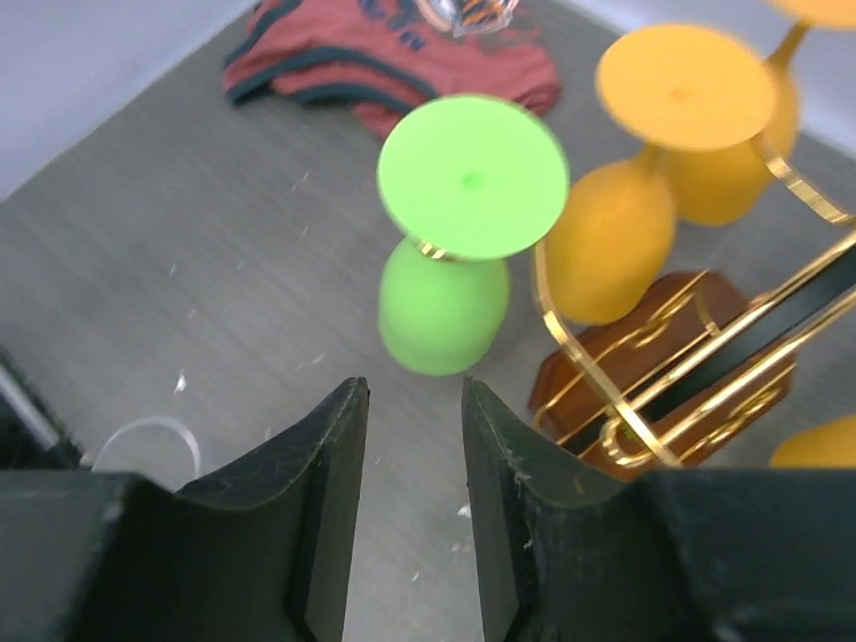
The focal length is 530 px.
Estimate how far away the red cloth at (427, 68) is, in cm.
58.0
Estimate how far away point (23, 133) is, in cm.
60.0
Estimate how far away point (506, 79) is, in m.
0.55
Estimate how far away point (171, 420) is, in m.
0.47
